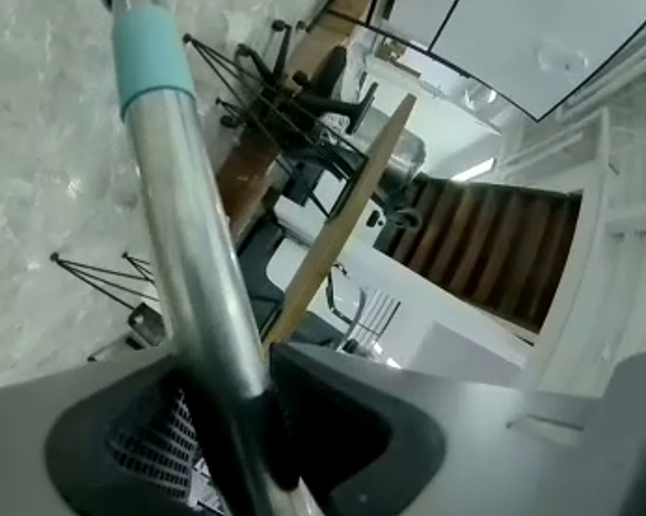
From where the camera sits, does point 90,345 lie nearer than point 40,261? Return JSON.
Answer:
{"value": false}
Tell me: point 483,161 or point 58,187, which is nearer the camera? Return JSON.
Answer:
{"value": "point 58,187"}
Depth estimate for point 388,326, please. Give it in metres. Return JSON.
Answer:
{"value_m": 4.25}
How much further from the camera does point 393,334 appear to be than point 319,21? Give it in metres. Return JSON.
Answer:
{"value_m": 2.68}
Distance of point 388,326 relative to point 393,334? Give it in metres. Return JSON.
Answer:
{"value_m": 0.13}
